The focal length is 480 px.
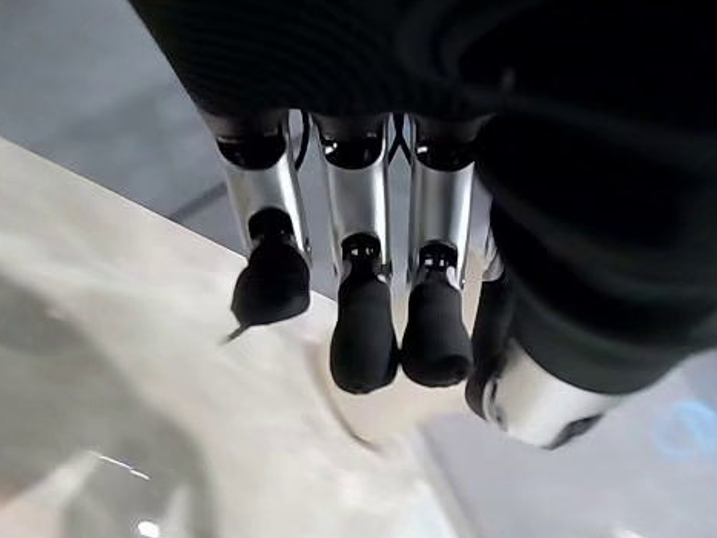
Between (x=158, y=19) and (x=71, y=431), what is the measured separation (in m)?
0.13

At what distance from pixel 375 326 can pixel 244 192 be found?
50mm

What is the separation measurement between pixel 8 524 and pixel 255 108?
0.407 ft

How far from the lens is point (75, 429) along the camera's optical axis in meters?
0.15

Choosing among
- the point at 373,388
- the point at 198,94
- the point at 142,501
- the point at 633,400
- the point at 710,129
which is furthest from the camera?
the point at 633,400

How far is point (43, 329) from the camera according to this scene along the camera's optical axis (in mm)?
160

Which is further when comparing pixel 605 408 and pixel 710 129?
pixel 605 408

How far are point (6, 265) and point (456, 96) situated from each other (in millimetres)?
161

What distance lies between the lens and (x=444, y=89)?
0.06m

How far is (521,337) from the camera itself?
8.4cm

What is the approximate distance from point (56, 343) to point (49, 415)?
0.077 ft

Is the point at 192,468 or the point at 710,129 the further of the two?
the point at 192,468

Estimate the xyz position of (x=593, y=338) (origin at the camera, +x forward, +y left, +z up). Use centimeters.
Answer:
(6.8, -3.6, -1.1)

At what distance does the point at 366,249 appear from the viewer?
0.14m

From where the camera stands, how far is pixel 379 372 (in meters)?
0.11

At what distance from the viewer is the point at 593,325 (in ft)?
0.22

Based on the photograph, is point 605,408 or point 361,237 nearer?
point 605,408

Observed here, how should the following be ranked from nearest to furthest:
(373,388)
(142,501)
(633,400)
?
1. (373,388)
2. (142,501)
3. (633,400)

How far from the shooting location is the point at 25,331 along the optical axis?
156 mm

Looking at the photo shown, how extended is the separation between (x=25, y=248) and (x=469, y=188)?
0.15 metres

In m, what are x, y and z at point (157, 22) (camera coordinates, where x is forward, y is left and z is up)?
(0.068, 0.025, 0.031)

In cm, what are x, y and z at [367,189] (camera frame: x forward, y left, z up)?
(13.3, -0.3, 2.1)

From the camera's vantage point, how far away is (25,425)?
0.464 ft
